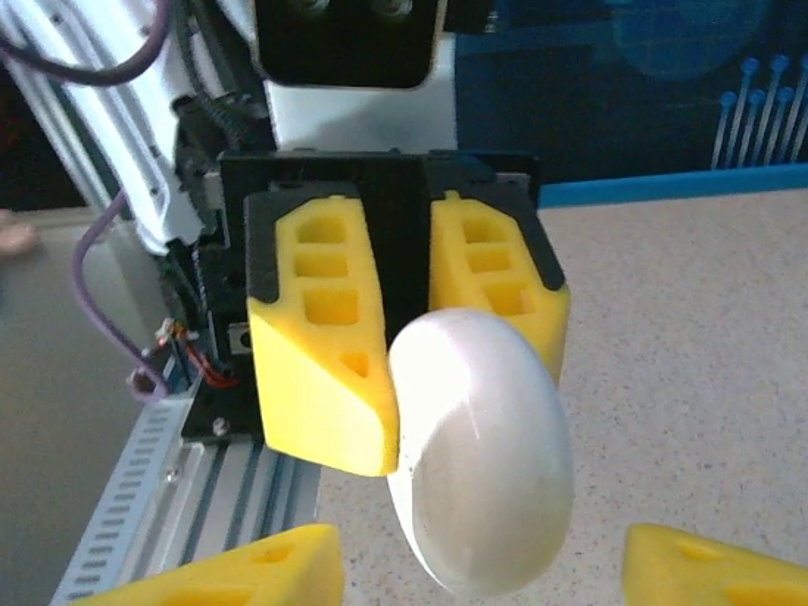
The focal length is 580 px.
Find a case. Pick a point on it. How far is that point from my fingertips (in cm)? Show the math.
Where the fingertips would meet: at (481, 553), depth ≈ 9.3 cm
Case: at (479, 452), depth ≈ 8.2 cm
Ahead = object depth - fingertip depth = 8.2 - 9.3 = -1.1 cm
Right of the fingertips ≈ -0.1 cm
Down from the fingertips ≈ -1.9 cm
Straight-line distance = √(ahead² + right² + down²) = √((-1.1)² + (-0.1)² + (-1.9)²) = 2.2 cm
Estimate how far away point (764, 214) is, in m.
0.690
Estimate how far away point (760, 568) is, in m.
0.073
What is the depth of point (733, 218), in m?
0.686
